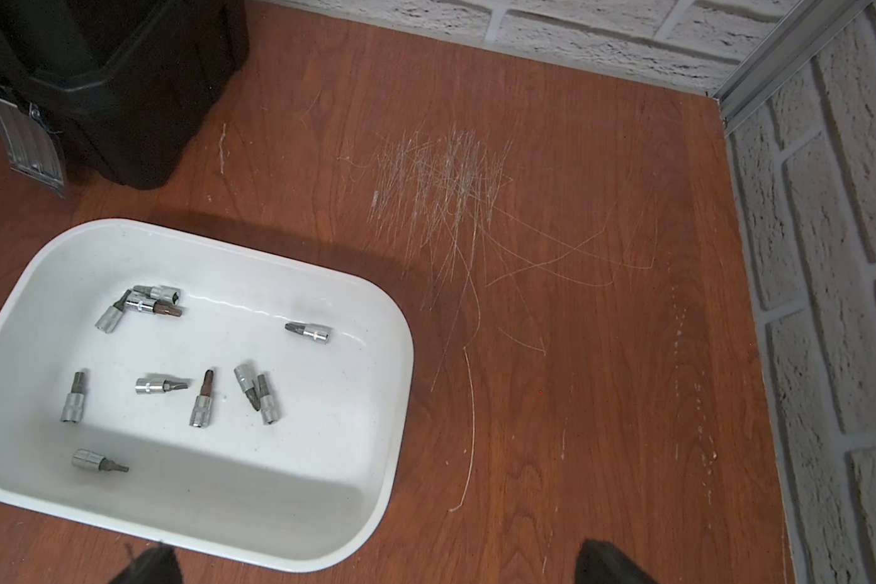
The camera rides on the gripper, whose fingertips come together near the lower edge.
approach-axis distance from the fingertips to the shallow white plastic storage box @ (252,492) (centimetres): 15
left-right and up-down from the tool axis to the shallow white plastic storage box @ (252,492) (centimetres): 9 to the left and 13 down
